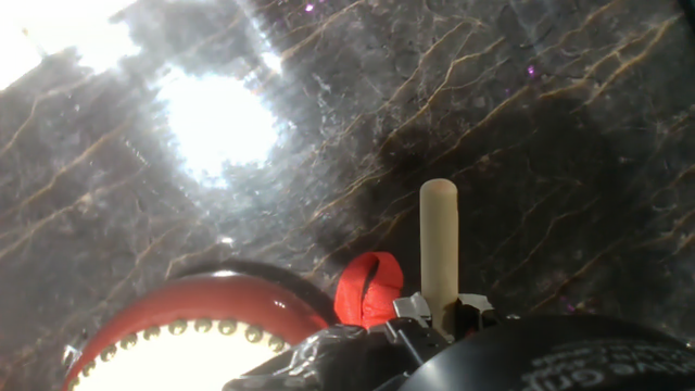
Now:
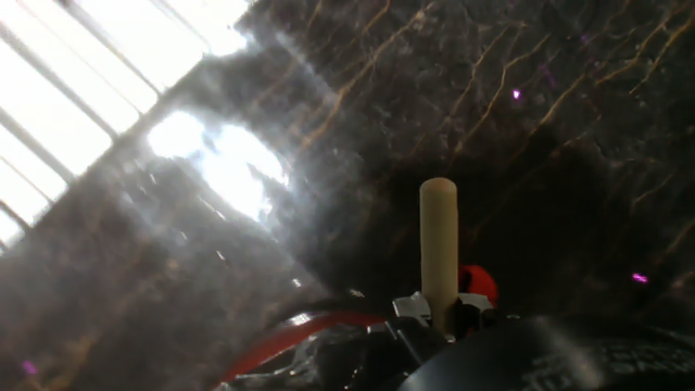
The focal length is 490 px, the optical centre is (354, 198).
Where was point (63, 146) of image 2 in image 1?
out of view
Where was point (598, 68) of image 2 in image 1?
[544, 82]
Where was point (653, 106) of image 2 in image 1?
[590, 130]
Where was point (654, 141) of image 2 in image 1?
[584, 164]
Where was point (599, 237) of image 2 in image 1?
[512, 246]
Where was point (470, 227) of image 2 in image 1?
[389, 214]
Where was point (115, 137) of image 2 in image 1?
[45, 57]
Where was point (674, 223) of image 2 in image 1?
[587, 246]
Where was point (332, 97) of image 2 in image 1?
[274, 58]
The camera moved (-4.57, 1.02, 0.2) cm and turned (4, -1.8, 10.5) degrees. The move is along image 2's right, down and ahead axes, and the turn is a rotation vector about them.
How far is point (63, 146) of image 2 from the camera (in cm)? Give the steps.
In image 1: out of view, so can't triangulate
Depth by eye ~ 34.7 cm
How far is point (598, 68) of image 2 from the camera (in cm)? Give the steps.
In image 1: (544, 82)
Lens distortion: small
Corrected for the turn = (544, 82) rotated by (-4, 1.8, -10.5) degrees = (537, 83)
Shift in x = 537 - 598 = -61 px
Pixels from centre = 537 - 354 = 183 px
Depth = (focal length * move right - pixels from centre * move ahead) / shift = (490 * (-4.57) - 183 * 0.2) / (-61) = (-2239.3 - 36.6) / (-61) = -2275.9 / (-61) = 37.3 cm
